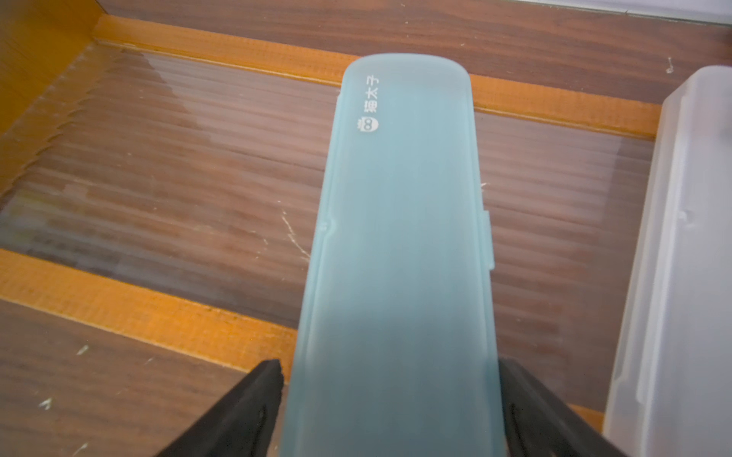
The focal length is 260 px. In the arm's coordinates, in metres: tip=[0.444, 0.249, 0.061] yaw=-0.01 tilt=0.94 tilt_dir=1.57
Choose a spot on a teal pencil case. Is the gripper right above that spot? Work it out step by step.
Teal pencil case: pixel (396, 236)
Where the gripper would land: (376, 374)
Offset right in the picture ≈ 0.009 m
Offset up in the picture ≈ 0.051 m
Picture right, in the arm's axes = (cos(yaw), sin(yaw)) = (cos(-0.01), sin(-0.01)) = (1.000, -0.010)
Picture up, in the arm's axes = (-sin(yaw), cos(yaw)) = (0.010, 1.000)
Move = offset right × picture right + offset up × picture up = 0.009 × (1.000, -0.010) + 0.051 × (0.010, 1.000) = (0.010, 0.051) m
Target = tip + move = (0.444, 0.249) + (0.010, 0.051) = (0.454, 0.300) m
Length of the move = √(0.010² + 0.051²) = 0.052 m
Lined up (within 0.02 m)? 0.052 ≥ 0.02, so no
